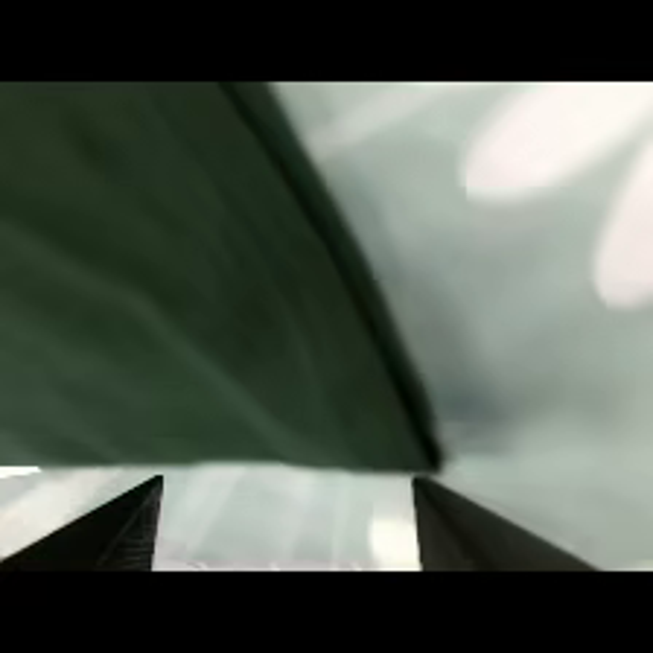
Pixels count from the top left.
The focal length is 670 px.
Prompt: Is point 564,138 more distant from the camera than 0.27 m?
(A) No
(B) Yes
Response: A

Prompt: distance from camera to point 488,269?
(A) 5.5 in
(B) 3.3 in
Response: A

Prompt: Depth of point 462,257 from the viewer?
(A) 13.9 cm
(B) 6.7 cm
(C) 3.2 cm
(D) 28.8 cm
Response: A

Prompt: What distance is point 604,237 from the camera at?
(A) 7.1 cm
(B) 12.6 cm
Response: B

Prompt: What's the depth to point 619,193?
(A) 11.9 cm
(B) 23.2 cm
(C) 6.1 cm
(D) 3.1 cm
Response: A

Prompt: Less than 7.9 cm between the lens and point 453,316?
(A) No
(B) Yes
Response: A

